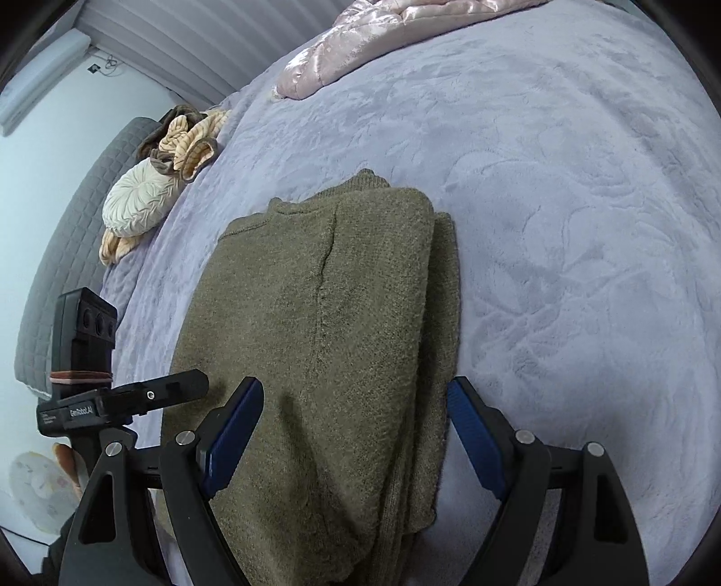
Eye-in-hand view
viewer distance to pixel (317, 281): 13.5 cm
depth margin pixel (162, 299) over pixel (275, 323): 25.4 cm
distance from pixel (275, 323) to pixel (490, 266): 11.3 cm
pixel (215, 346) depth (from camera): 16.9 cm
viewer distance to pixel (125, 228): 60.2 cm
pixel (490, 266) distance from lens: 12.0 cm
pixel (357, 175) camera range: 17.4 cm
